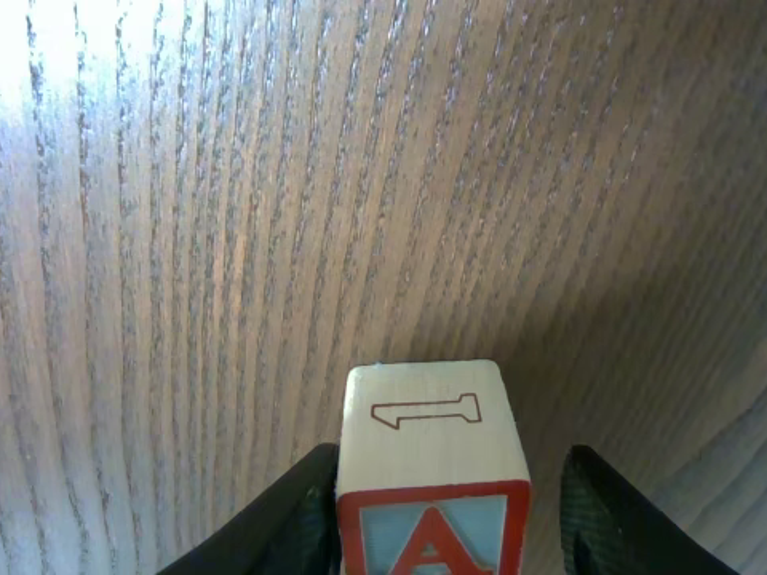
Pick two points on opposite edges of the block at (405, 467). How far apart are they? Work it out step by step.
True span ≈ 2.9 cm
Endpoints: (339, 467), (526, 467)
Span in pixels = 526 − 339 = 187 px
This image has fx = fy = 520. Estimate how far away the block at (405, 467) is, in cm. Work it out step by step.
Depth = focal length × true span / span in pixels = 520 × 2.9 / 187 = 8.1 cm
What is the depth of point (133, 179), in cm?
8.0
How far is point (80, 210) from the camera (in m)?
0.081
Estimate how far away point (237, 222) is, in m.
0.085
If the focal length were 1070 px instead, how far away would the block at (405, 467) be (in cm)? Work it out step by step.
Depth = focal length × true span / span in pixels = 1070 × 2.9 / 187 = 16.6 cm
